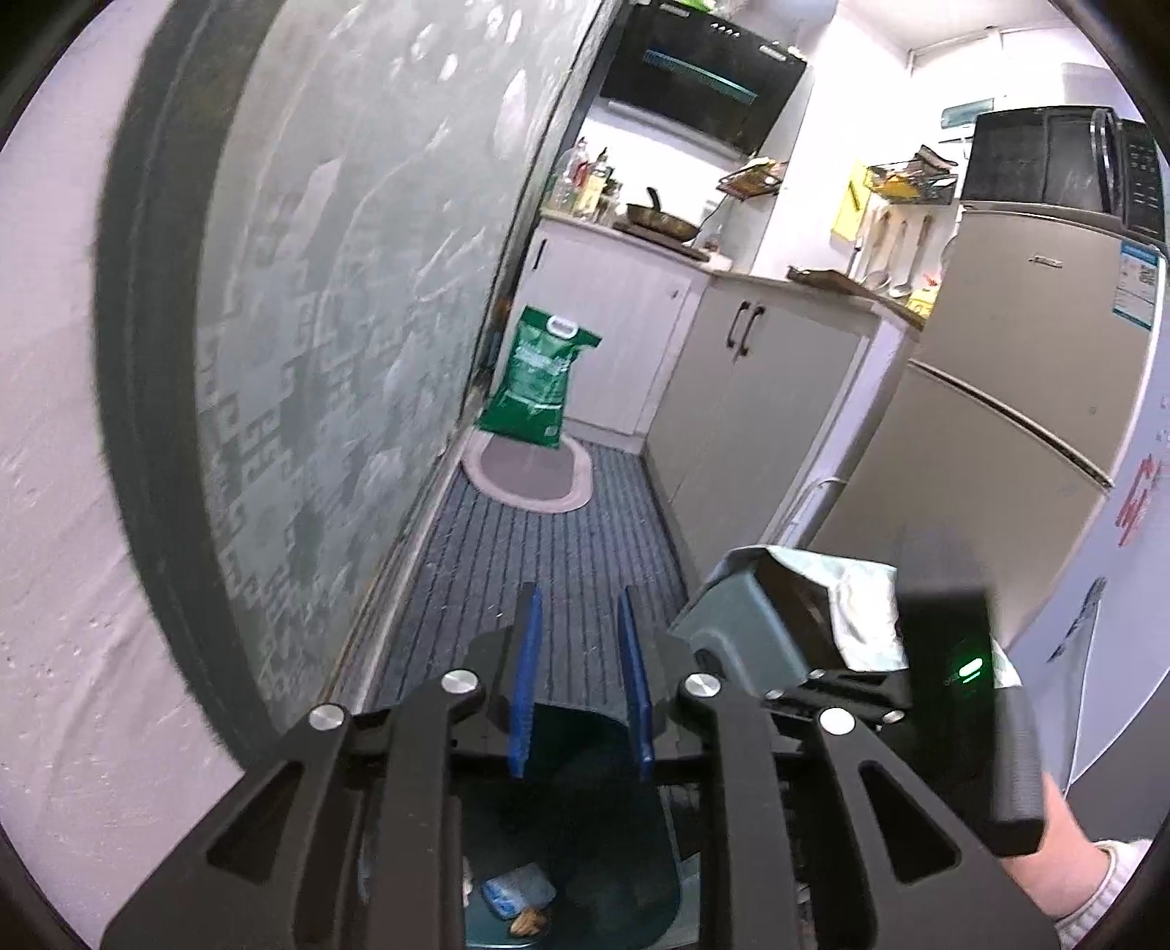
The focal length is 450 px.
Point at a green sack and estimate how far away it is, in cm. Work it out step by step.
Location: (526, 410)
Edges: (516, 438), (564, 319)
Apparent size = √((564 − 516)² + (438 − 319)²) = 128 px
Real size ≈ 41.8 cm
Depth = focal length × real size ÷ apparent size = 450 × 41.8 ÷ 128 = 147.0 cm
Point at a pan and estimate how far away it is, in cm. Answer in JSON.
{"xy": [651, 219], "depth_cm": 143.9}
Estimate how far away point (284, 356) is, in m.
0.20
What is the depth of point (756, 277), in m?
1.00
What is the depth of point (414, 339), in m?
0.47
